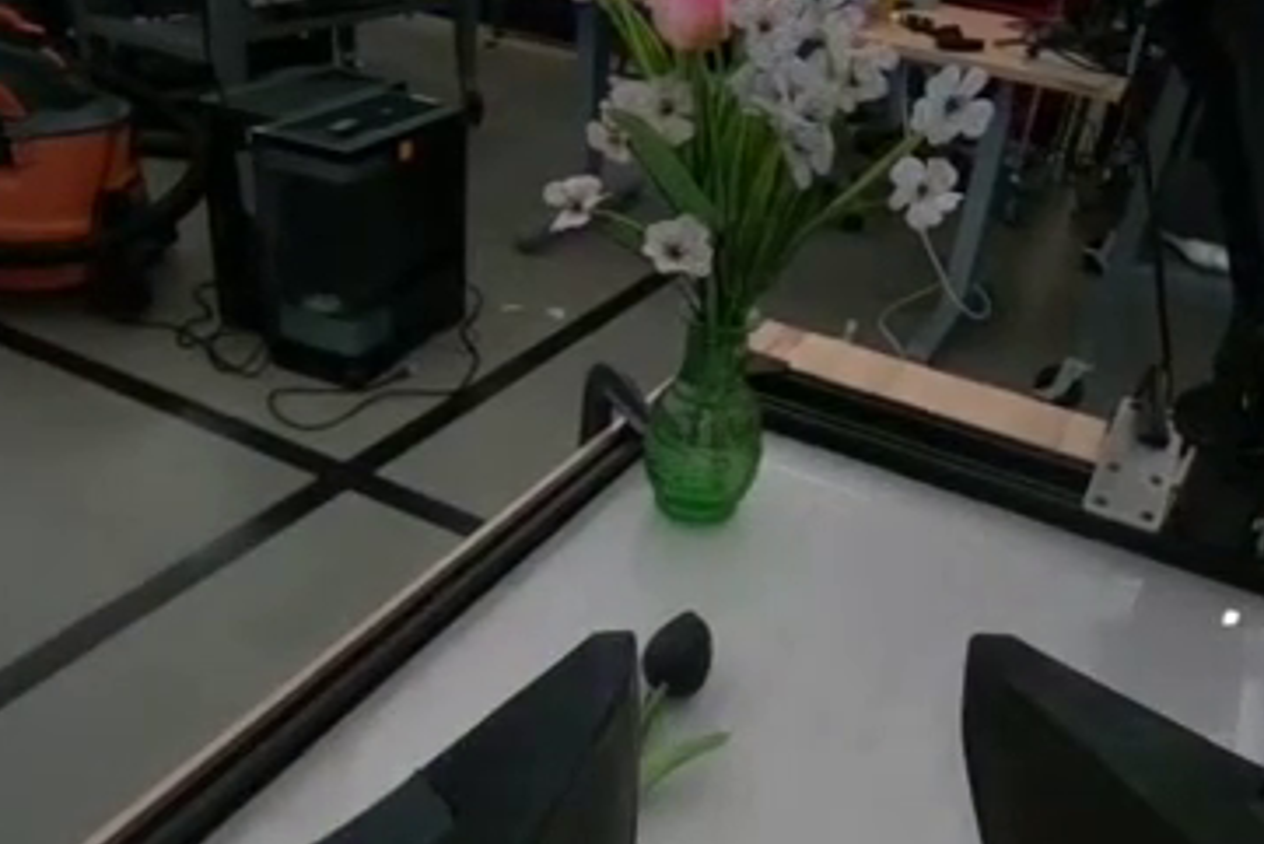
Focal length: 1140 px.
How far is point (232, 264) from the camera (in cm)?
260.8
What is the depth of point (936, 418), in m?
0.845
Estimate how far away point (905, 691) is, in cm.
60.7
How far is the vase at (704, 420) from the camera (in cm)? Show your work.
Actual span ≈ 6.8 cm
Opposite edges: (649, 420), (761, 420)
Span in pixels = 761 - 649 = 112 px
Distance = focal length * actual span / span in pixels = 1140 * 6.8 / 112 = 69.2 cm
